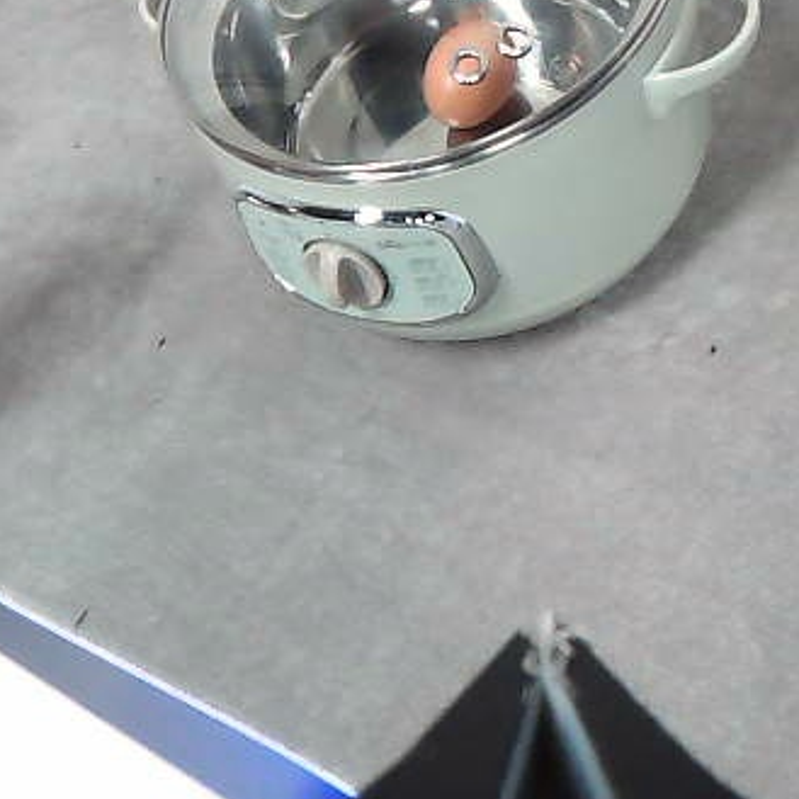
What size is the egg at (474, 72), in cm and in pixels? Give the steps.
True size ≈ 4.7 cm
Edges: (422, 95), (512, 56)
Size in pixels = √((512 − 422)² + (95 − 56)²) = 98 px
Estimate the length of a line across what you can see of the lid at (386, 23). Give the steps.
True size ≈ 22.4 cm
Edges: (163, 23), (652, 23)
Size in pixels = 652 − 163 = 489 px
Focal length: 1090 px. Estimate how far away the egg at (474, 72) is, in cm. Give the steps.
Distance = focal length × true size ÷ size in pixels = 1090 × 4.7 ÷ 98 = 52.3 cm
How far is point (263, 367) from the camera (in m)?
0.571
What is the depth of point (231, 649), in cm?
49.8
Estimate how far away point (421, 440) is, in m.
0.532
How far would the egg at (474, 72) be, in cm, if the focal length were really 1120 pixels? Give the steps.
Distance = focal length × true size ÷ size in pixels = 1120 × 4.7 ÷ 98 = 53.7 cm
